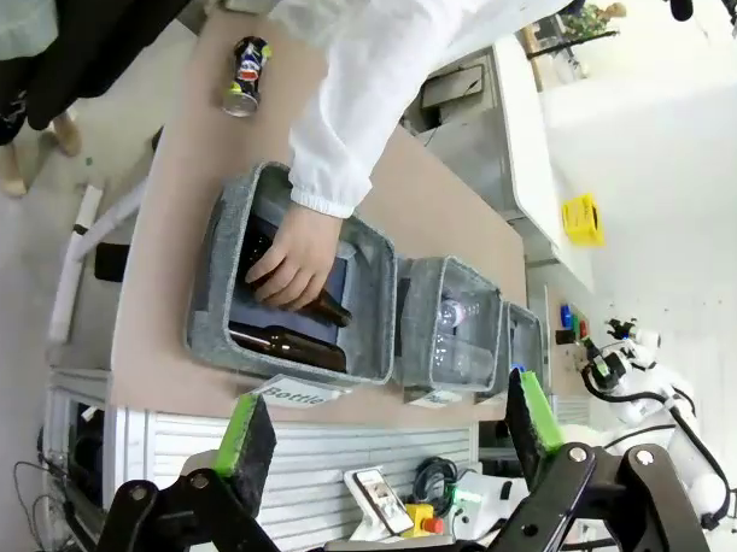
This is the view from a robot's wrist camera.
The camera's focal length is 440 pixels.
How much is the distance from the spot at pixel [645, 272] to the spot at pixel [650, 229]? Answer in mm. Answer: Around 368 mm
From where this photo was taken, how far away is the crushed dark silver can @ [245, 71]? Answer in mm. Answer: Around 512 mm
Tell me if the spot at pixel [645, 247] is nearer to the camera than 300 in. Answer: Yes
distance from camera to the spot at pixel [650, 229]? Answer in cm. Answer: Around 313.2 cm
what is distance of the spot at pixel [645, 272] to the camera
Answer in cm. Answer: Around 316.7 cm
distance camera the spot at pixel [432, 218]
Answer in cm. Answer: Around 92.6 cm
